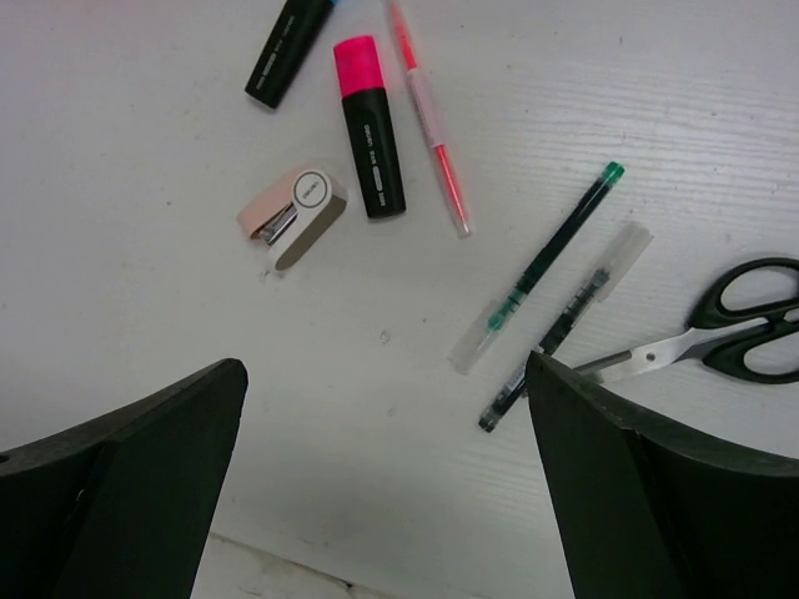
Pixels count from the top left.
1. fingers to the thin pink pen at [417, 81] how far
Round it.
It measures 0.20 metres.
